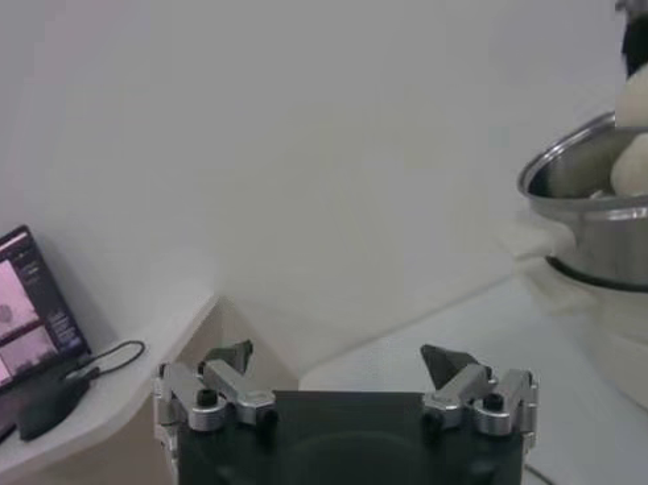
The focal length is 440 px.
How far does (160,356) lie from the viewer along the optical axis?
557 mm

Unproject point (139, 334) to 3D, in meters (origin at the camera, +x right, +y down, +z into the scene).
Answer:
(-0.312, 0.155, 0.728)

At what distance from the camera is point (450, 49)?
0.628 metres

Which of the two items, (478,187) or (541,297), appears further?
(478,187)

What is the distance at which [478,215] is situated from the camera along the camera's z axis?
0.688 meters

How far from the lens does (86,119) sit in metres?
0.698

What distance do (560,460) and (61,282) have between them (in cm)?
80.0

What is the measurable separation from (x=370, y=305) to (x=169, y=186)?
1.278 ft

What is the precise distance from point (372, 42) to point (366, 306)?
1.362 feet

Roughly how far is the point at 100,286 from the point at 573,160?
2.471ft

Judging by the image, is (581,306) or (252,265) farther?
(252,265)

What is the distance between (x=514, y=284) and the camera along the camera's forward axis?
2.252 ft

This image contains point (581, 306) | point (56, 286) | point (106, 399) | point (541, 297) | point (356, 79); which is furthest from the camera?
point (56, 286)

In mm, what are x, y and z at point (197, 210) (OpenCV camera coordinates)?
(-211, -54, 722)

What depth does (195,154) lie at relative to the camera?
69.9 cm

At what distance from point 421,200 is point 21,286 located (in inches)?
27.43

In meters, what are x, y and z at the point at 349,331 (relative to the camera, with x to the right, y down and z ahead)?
(0.044, 0.155, 0.757)

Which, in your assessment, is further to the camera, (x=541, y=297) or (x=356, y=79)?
(x=356, y=79)

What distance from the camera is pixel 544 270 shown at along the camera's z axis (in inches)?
16.26

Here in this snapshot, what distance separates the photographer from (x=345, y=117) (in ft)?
2.183

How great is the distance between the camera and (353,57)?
2.106ft

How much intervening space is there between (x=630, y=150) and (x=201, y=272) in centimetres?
62.4

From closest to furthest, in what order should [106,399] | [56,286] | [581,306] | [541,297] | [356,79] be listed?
[581,306]
[541,297]
[106,399]
[356,79]
[56,286]
